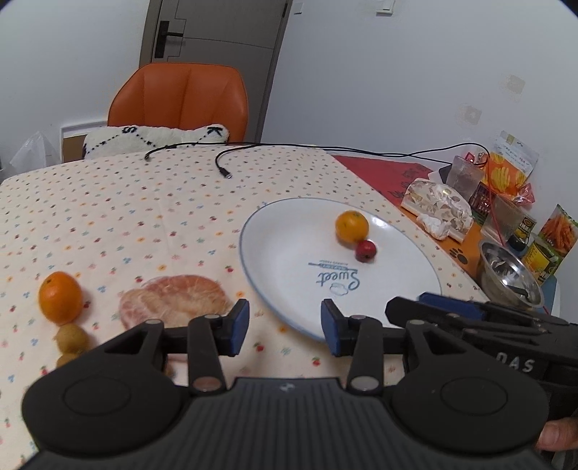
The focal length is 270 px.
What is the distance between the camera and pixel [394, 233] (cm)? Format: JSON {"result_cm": 31.1}
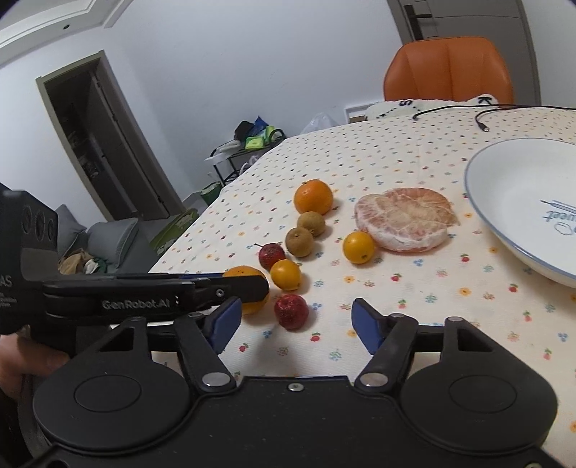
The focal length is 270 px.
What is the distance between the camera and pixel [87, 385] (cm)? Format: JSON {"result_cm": 4.2}
